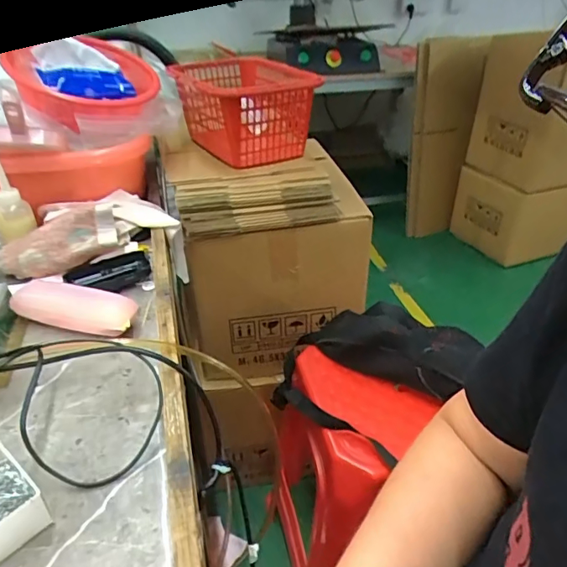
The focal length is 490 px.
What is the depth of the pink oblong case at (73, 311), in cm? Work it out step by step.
Edge pixels: (11, 294), (133, 320)
Physical size ≈ 15.0 cm
Apparent size = √((133 − 11)² + (320 − 294)²) = 125 px
Depth = focal length × physical size ÷ apparent size = 490 × 15.0 ÷ 125 = 58.8 cm
